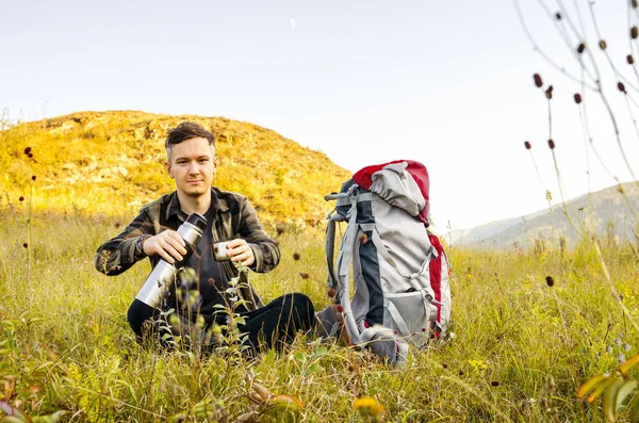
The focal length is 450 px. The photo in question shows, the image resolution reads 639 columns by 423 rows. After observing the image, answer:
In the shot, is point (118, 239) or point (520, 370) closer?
point (520, 370)

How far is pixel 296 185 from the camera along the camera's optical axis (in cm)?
2219

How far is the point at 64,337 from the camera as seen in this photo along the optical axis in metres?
2.75

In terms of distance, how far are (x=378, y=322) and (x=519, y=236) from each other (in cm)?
441

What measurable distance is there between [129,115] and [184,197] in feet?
89.5

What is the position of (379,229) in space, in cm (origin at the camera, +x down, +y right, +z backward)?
(11, 37, -277)

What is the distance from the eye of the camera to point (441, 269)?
299cm

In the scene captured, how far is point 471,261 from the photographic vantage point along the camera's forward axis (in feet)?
17.8

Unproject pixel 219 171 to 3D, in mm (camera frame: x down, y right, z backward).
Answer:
(-1903, -4681, -21312)

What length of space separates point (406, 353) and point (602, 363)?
924 mm

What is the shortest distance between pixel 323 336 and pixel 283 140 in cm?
2622

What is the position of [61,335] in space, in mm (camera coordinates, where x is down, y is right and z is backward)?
(733, -1532, -2689)

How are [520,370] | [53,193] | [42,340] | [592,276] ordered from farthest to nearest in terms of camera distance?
[53,193]
[592,276]
[42,340]
[520,370]

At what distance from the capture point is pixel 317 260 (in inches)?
232

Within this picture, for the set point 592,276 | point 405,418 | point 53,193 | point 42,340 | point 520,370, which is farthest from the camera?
point 53,193

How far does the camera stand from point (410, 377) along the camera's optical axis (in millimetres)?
2141

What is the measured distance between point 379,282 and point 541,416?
46.5 inches

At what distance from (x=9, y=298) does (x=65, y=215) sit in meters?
7.50

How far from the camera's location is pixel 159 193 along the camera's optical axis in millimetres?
19000

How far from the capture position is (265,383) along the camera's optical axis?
1.77 m

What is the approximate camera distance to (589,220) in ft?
5.04

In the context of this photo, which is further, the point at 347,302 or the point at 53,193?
the point at 53,193

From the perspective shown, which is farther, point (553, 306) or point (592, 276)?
point (592, 276)
